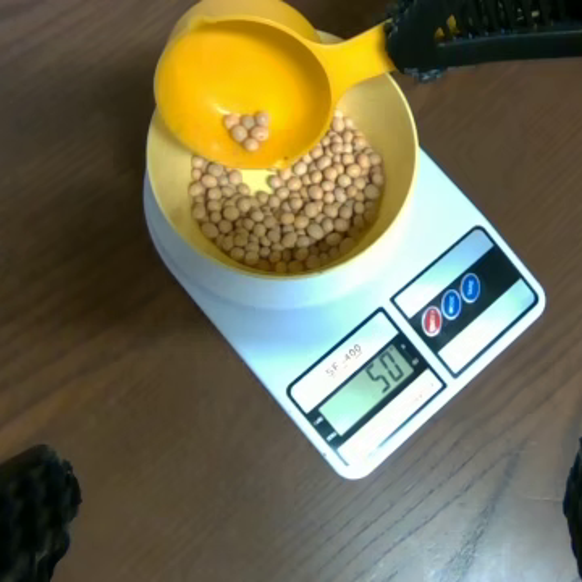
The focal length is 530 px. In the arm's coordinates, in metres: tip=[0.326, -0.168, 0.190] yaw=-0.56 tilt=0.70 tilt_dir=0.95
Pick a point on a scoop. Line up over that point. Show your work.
Scoop: at (243, 89)
Where the gripper would land: (305, 442)
Offset right in the image ≈ -0.027 m
Offset up in the image ≈ 0.134 m
Image right, in the arm's axes = (cos(yaw), sin(yaw)) = (cos(-0.56), sin(-0.56)) = (0.847, -0.531)
Image up, in the arm's axes = (-sin(yaw), cos(yaw)) = (0.531, 0.847)
Move = offset right × image right + offset up × image up = -0.027 × (0.847, -0.531) + 0.134 × (0.531, 0.847) = (0.048, 0.128) m
New position = tip + move = (0.326, -0.168) + (0.048, 0.128) = (0.374, -0.040) m
Distance to move = √(0.048² + 0.128²) = 0.137 m
Lined up before moving (within 0.02 m)? 0.137 ≥ 0.02, so no
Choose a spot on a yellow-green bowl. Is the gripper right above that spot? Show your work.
Yellow-green bowl: at (400, 154)
Where the gripper would land: (305, 442)
Offset right in the image ≈ 0.041 m
Offset up in the image ≈ 0.132 m
Image right, in the arm's axes = (cos(yaw), sin(yaw)) = (cos(-0.56), sin(-0.56)) = (0.847, -0.531)
Image up, in the arm's axes = (-sin(yaw), cos(yaw)) = (0.531, 0.847)
Move = offset right × image right + offset up × image up = 0.041 × (0.847, -0.531) + 0.132 × (0.531, 0.847) = (0.105, 0.090) m
New position = tip + move = (0.326, -0.168) + (0.105, 0.090) = (0.431, -0.078) m
Distance to move = √(0.105² + 0.090²) = 0.138 m
Lined up (within 0.02 m)? 0.138 ≥ 0.02, so no
